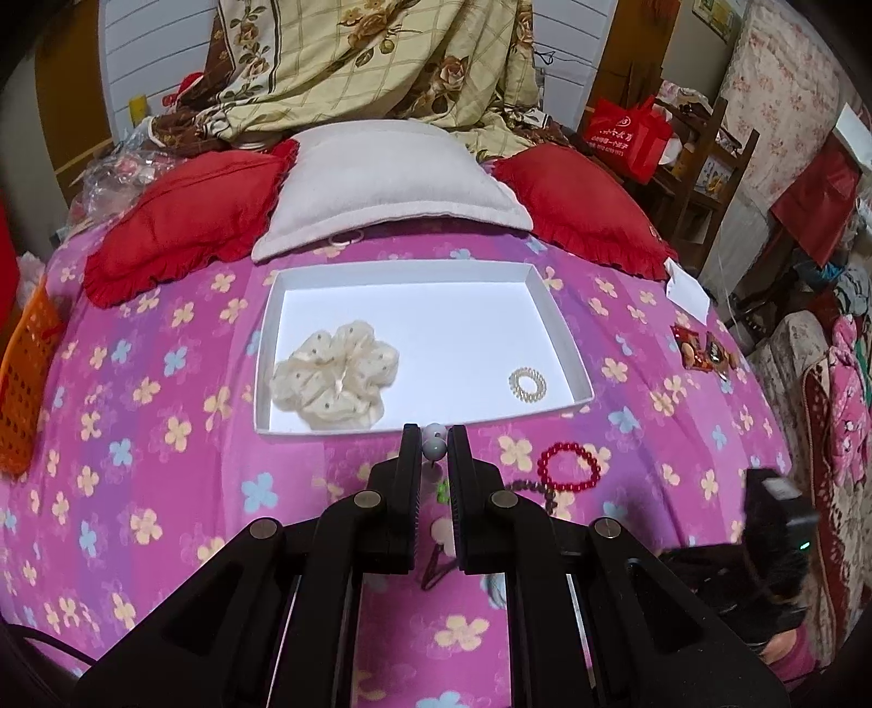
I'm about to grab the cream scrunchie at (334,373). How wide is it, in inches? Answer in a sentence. Side to side, the width of the cream scrunchie at (334,373) is about 4 inches.
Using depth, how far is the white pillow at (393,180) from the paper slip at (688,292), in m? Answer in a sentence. The paper slip at (688,292) lies at a distance from the white pillow at (393,180) of about 0.57 metres.
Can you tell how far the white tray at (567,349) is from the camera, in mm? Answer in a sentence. The depth of the white tray at (567,349) is 369 millimetres.
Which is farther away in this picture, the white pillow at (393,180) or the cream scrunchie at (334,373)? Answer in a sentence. Between the white pillow at (393,180) and the cream scrunchie at (334,373), the greater distance from the camera belongs to the white pillow.
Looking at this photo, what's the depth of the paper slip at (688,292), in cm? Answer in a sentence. Measured from the camera, the paper slip at (688,292) is 50 centimetres away.
